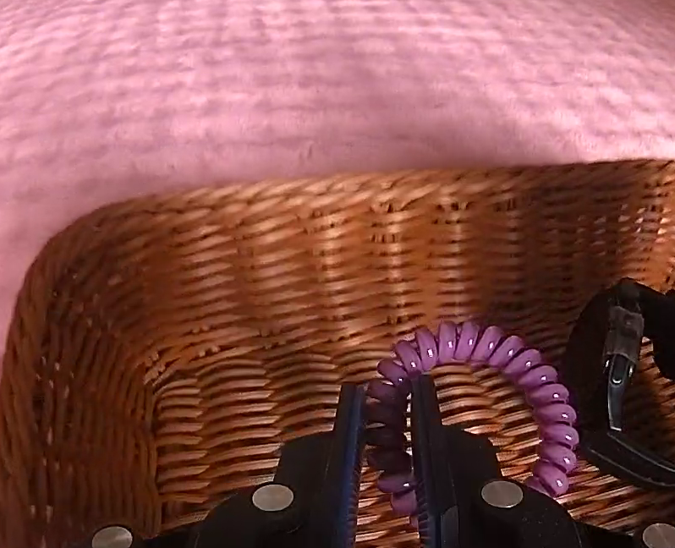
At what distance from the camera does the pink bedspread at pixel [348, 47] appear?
around 0.365m
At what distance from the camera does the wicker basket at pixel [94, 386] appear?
around 0.145m
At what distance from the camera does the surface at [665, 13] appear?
around 0.531m
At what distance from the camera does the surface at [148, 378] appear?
around 0.174m
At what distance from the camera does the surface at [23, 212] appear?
around 0.246m
